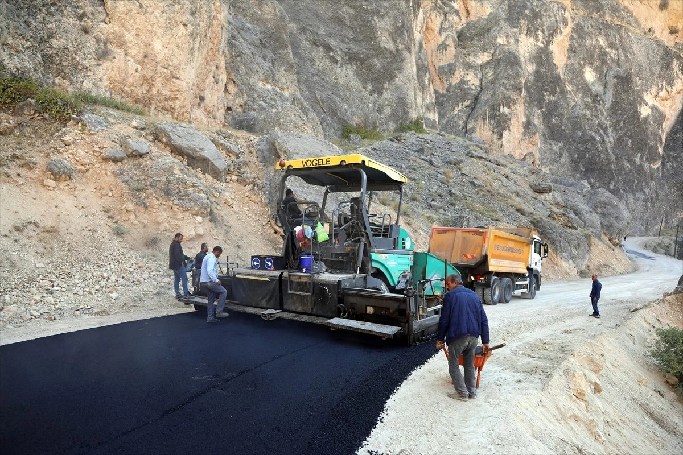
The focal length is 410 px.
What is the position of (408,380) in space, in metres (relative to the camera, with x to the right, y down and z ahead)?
(0.82, 1.86, 4.96)

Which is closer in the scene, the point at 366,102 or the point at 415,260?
the point at 415,260

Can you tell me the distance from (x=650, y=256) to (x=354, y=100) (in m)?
32.1

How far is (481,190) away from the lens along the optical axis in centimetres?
2605

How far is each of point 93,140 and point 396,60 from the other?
93.1 ft

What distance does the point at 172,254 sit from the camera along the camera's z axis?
8828 mm

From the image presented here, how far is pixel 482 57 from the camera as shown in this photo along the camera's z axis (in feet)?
142

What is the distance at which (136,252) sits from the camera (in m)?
9.93

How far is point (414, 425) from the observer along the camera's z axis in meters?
3.88

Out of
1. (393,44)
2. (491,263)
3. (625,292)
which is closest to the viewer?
(491,263)

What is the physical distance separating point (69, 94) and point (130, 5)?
408cm

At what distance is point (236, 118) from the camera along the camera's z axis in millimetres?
19203

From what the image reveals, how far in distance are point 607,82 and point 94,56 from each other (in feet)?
194

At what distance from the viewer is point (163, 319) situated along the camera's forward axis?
743cm

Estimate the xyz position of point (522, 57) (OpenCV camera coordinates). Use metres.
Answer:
(19.81, -18.69, 44.84)

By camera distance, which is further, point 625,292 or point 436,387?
point 625,292

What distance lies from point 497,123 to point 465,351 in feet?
138

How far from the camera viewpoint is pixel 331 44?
3212 cm

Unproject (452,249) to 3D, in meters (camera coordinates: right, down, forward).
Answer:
(3.31, 0.65, 12.16)

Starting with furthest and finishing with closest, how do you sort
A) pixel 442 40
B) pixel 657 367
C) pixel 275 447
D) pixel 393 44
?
1. pixel 442 40
2. pixel 393 44
3. pixel 657 367
4. pixel 275 447

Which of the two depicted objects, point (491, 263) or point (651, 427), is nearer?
point (651, 427)

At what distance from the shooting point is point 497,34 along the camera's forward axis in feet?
143

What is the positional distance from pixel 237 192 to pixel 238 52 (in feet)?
35.5
